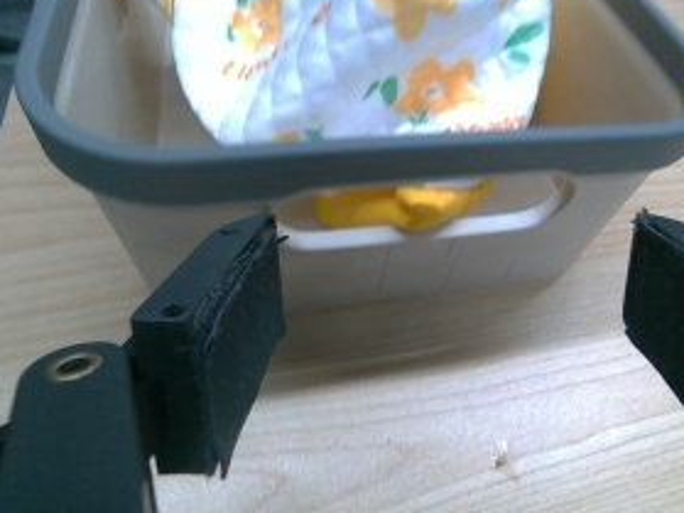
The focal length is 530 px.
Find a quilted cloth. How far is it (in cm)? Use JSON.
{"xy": [354, 33], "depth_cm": 15.1}
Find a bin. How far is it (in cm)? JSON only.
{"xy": [628, 89], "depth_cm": 19.6}
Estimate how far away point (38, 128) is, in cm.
11.6
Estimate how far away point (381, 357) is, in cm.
18.9
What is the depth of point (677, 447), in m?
0.182
